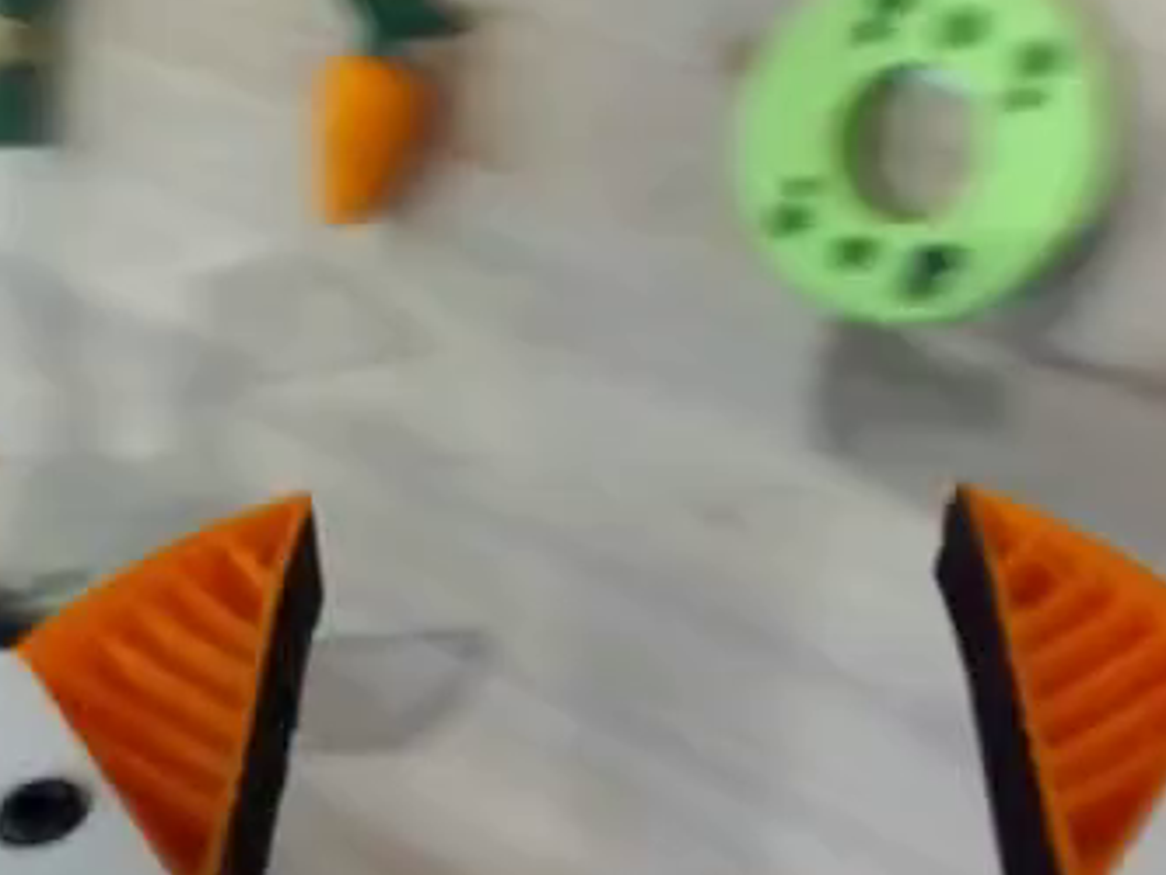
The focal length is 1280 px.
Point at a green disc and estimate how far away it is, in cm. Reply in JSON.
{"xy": [954, 15], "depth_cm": 29.5}
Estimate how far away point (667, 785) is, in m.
0.408
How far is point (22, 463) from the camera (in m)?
0.526
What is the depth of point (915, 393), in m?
0.340
